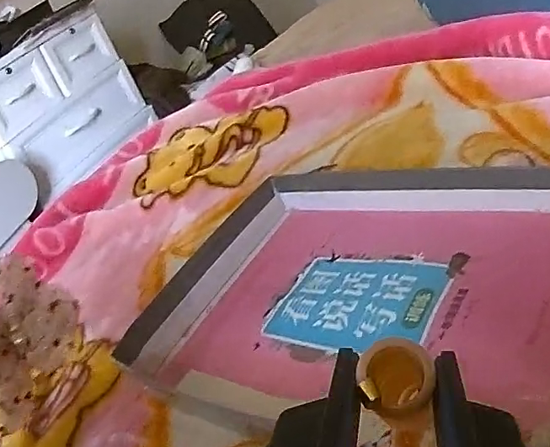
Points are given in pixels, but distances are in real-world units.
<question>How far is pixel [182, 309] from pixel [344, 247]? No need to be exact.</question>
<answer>141 mm</answer>
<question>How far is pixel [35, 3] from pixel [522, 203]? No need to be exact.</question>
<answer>1976 mm</answer>
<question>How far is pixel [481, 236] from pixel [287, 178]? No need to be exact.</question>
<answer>194 mm</answer>
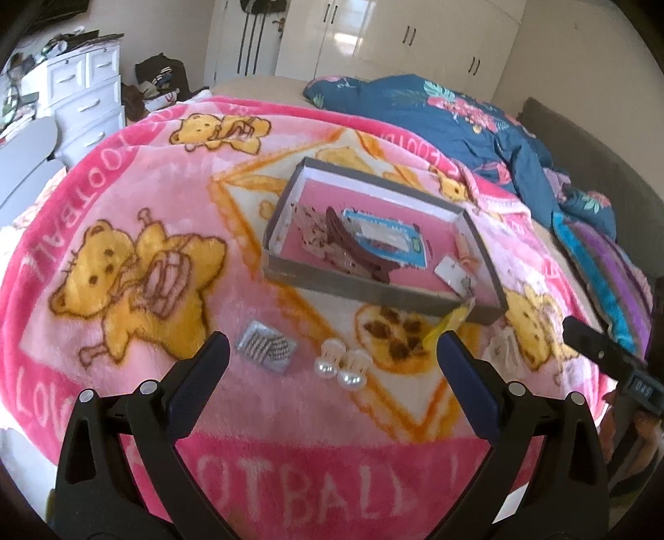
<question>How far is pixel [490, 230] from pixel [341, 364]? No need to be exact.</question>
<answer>442 mm</answer>
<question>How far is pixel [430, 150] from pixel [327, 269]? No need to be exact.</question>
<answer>491 mm</answer>
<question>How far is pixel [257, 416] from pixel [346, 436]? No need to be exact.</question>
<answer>70 mm</answer>
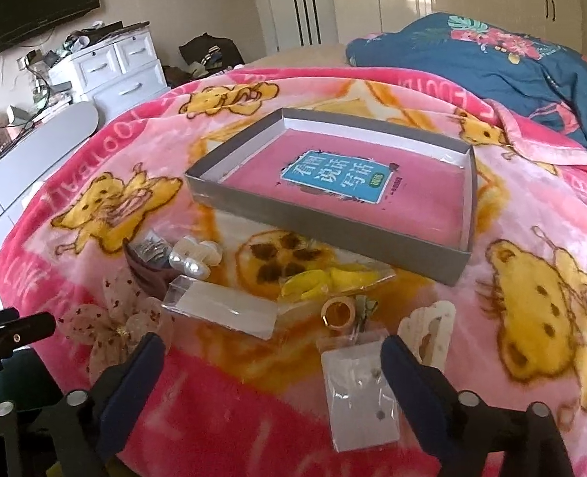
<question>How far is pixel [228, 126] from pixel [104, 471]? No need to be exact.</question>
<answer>534 mm</answer>
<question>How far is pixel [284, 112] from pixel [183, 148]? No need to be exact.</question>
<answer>177 mm</answer>
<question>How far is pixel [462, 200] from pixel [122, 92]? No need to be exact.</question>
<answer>1541 mm</answer>
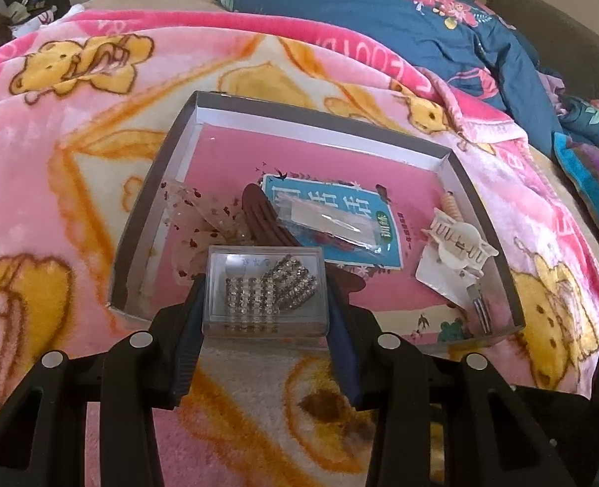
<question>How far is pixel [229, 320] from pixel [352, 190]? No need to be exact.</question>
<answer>214 mm</answer>
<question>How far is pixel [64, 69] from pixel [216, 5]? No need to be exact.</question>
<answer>590 mm</answer>
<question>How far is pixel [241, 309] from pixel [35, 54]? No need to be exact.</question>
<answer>475 mm</answer>
